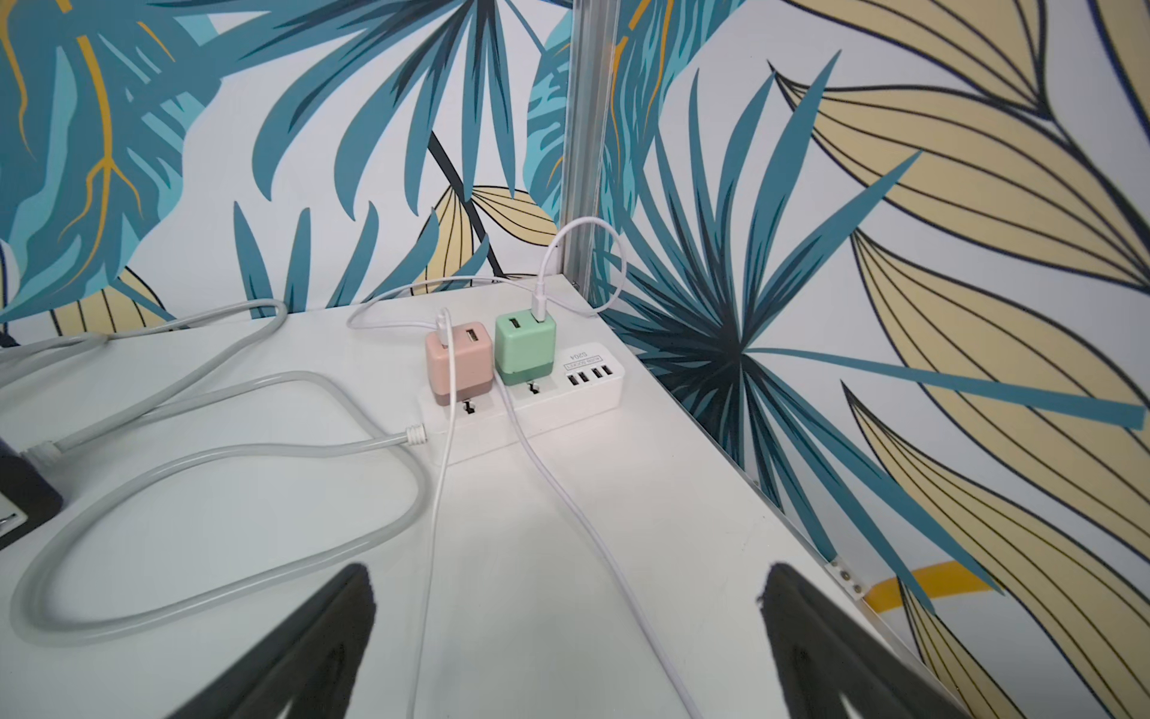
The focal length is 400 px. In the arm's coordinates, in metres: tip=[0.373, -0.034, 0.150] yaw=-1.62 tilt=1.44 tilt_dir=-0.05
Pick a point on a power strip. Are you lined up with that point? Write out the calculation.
Power strip: pixel (560, 399)
Where the gripper would land if it went straight down: below the picture
Error right in the picture ≈ -0.001 m
Error up in the picture ≈ 0.191 m
Picture right, in the arm's axes = (cos(yaw), sin(yaw)) = (cos(-1.62), sin(-1.62)) = (-0.049, -0.999)
Picture up, in the arm's axes = (-sin(yaw), cos(yaw)) = (0.999, -0.049)
Move = error right * picture right + error up * picture up = -0.001 * (-0.049, -0.999) + 0.191 * (0.999, -0.049) = (0.191, -0.008) m
Target = tip + move = (0.373, -0.034) + (0.191, -0.008) = (0.564, -0.042) m
Length of the move = sqrt(0.191^2 + (-0.008)^2) = 0.191 m
Lined up (within 0.02 m)? 0.191 >= 0.02, so no
